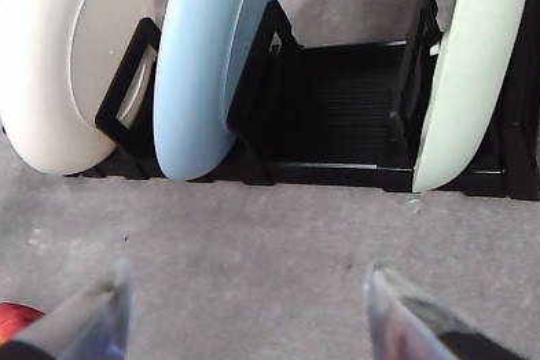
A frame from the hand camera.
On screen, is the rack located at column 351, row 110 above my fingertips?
Yes

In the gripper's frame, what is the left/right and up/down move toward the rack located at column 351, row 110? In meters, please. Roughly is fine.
Right by 0.07 meters, down by 0.05 meters

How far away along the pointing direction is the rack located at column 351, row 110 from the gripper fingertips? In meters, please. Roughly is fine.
0.32 meters

